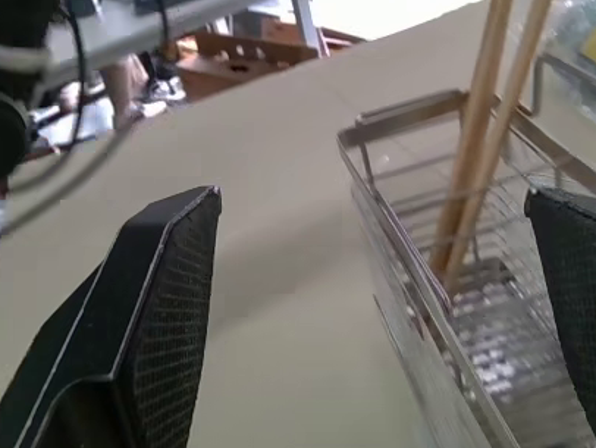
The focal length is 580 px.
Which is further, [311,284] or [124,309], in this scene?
[311,284]

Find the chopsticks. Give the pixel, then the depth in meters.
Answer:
(493,74), 0.287 meters

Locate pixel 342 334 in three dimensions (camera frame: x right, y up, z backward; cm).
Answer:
(2.8, -6.8, -37.0)

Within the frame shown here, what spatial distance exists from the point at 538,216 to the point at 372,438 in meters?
0.239

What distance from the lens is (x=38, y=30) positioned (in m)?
0.290

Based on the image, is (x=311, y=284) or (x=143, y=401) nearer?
(x=143, y=401)

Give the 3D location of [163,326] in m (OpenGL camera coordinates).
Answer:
(-0.016, -0.012, -0.069)

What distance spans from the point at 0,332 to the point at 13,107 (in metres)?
0.233

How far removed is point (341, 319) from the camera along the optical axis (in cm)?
38.0

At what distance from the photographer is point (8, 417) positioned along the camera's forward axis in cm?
5.6

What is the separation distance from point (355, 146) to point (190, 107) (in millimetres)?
479

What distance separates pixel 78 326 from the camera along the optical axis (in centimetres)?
6.2

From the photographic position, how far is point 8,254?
0.543 metres

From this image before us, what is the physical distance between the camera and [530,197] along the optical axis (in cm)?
9.9

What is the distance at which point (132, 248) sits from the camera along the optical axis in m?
0.071

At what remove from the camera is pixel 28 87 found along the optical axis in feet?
0.986

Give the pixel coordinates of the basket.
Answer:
(471, 323)

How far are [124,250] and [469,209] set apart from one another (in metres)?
0.251

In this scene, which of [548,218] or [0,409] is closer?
[0,409]
